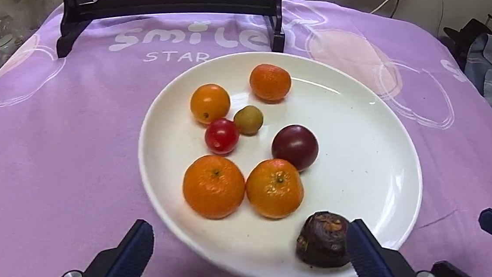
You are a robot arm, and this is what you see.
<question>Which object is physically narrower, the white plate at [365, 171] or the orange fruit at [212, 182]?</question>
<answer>orange fruit</answer>
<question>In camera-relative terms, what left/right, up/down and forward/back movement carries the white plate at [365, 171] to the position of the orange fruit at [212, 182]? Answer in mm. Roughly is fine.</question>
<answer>left: 137, down: 2 and back: 65</answer>
